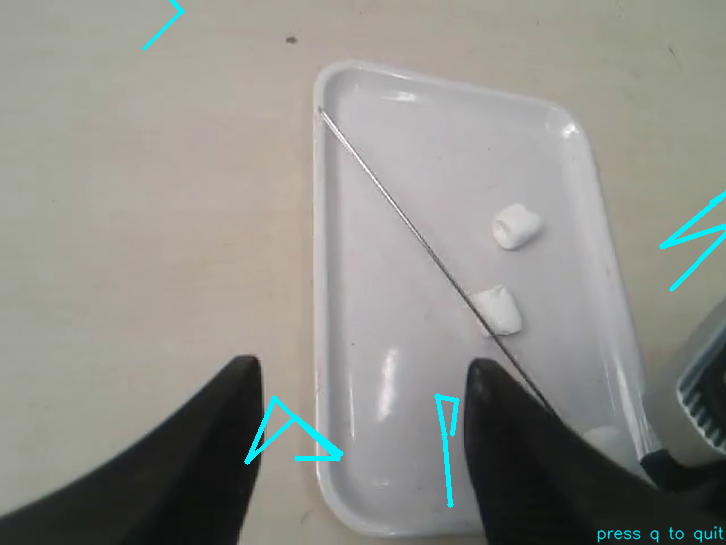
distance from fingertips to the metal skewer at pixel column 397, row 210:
216 mm.
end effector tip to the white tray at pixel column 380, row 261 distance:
194 mm.
